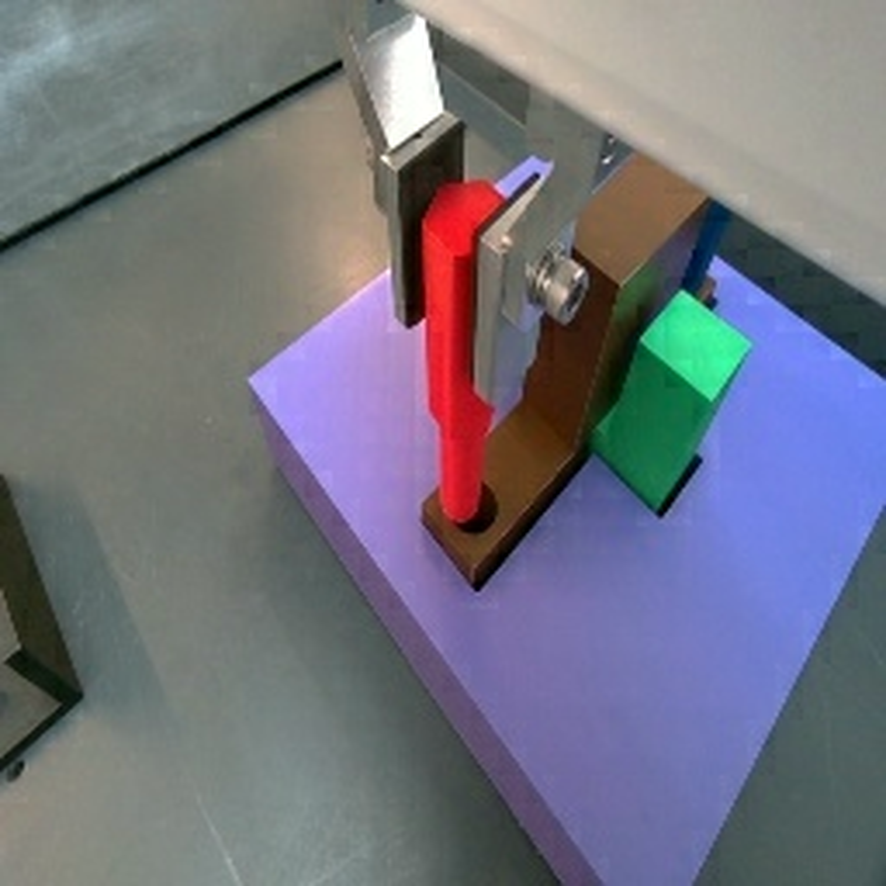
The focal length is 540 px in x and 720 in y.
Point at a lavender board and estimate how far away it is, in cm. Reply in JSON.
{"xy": [621, 680], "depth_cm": 19.6}
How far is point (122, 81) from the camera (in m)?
0.403
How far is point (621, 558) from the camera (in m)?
0.218
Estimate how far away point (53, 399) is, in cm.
31.8
